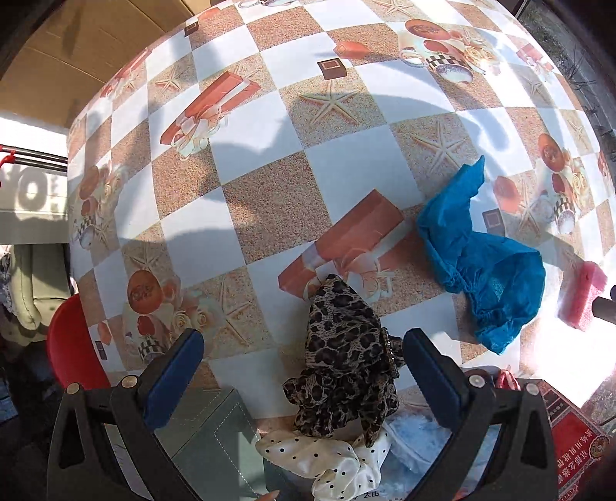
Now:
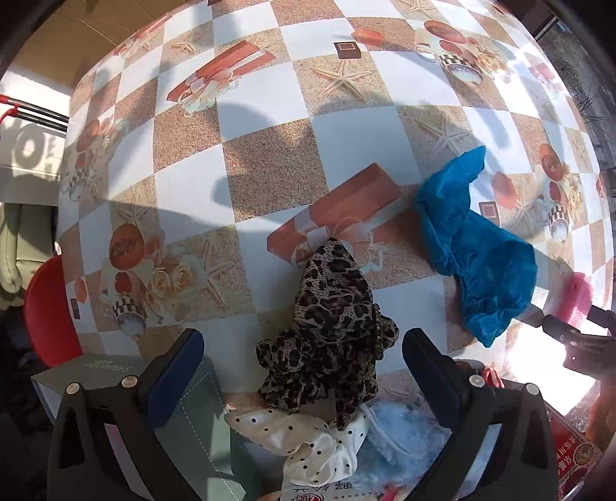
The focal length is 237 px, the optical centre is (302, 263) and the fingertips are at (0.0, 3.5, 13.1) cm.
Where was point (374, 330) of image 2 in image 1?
[385, 354]
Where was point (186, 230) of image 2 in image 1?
[199, 274]
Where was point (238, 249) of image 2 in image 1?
[252, 289]
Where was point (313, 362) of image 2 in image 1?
[337, 391]
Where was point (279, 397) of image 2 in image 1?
[312, 427]
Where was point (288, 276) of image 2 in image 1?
[302, 311]
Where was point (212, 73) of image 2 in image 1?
[200, 110]
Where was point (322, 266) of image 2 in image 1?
[326, 306]
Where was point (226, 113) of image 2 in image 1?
[220, 155]
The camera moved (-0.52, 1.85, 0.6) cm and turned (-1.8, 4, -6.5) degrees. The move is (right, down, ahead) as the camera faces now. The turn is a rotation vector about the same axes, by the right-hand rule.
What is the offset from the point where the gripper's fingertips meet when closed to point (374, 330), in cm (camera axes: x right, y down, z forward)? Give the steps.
Same point in image 1: (385, 354)
Lens distortion: too large to triangulate
Estimated depth ≈ 12.9 cm
Right of the camera ≈ 4.2 cm
Down from the camera ≈ 3.9 cm
From the fingertips = (right, down, depth) − fingertips = (4.2, 3.9, 12.9) − (0.0, 3.5, 13.1) = (4.2, 0.4, -0.2) cm
Would the fingertips close on that exact spot? maybe
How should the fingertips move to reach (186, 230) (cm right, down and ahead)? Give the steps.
Same point in image 1: (199, 274)
Lens distortion: too large to triangulate
Estimated depth ≈ 16.1 cm
Right of the camera ≈ -8.7 cm
Down from the camera ≈ -2.4 cm
From the fingertips = (right, down, depth) − fingertips = (-8.7, -2.4, 16.1) − (0.0, 3.5, 13.1) = (-8.7, -5.9, 3.0) cm
Would the fingertips close on that exact spot? no
